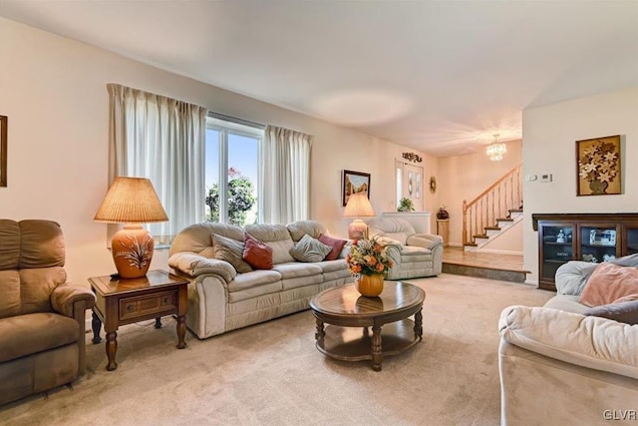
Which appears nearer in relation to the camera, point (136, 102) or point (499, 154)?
point (136, 102)

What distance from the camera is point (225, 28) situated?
2669 mm

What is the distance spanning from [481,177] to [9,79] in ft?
28.4

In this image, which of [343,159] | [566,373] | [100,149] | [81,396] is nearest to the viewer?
[566,373]

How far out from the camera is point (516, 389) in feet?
4.23

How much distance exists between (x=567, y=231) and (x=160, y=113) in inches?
214

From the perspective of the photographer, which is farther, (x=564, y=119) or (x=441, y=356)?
(x=564, y=119)

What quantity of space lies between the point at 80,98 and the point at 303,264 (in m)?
2.80

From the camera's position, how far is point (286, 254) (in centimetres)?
404

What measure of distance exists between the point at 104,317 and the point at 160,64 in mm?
2612

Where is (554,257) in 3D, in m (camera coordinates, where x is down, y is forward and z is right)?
(0.63, 4.42, 3.37)

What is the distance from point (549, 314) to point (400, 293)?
155 cm

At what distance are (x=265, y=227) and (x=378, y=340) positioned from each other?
7.59ft

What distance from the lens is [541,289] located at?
4479 millimetres

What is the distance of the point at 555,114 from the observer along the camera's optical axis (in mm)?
4554

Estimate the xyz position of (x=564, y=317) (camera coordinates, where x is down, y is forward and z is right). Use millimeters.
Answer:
(413, 1223, 971)

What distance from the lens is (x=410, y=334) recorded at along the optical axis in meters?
2.74

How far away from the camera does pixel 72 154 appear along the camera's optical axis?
2.87m

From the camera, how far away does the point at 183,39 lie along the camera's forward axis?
284 cm

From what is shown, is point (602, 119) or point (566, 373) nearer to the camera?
point (566, 373)

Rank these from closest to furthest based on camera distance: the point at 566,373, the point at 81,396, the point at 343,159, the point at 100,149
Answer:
the point at 566,373
the point at 81,396
the point at 100,149
the point at 343,159

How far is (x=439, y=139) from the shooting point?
6672 mm

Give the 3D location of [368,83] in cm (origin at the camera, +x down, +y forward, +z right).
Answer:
(-160, 381, 61)
